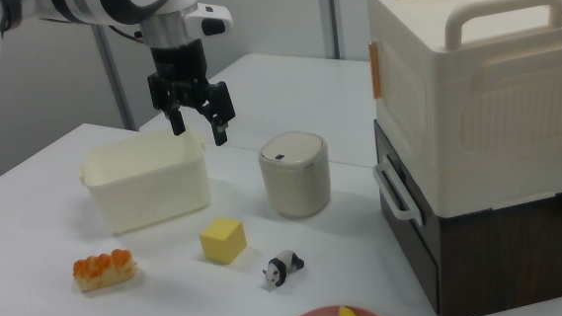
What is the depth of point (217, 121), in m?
0.92
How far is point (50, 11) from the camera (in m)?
0.77
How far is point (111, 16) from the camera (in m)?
0.74
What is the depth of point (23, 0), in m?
0.74
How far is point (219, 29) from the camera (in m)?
0.86
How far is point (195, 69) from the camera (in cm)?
88.1
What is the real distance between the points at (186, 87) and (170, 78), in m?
0.04
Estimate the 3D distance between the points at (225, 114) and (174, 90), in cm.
8.8
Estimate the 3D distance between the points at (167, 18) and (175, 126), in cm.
20.9
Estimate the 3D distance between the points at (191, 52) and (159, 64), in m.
0.05
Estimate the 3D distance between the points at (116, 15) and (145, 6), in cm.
3.8
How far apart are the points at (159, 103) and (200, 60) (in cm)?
12.5
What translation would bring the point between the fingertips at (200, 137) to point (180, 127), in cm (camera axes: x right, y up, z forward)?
-3.6, 1.8, 1.8
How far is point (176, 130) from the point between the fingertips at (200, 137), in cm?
4.5
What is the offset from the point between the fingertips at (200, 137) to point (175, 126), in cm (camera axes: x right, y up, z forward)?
-4.2, 1.9, 0.8
